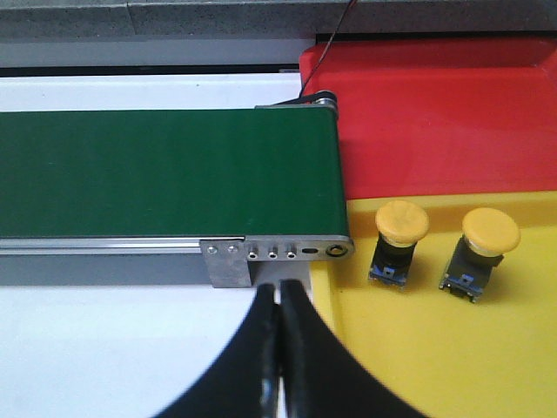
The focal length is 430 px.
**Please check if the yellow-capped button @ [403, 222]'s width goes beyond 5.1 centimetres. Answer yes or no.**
No

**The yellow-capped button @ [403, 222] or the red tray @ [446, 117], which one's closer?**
The yellow-capped button

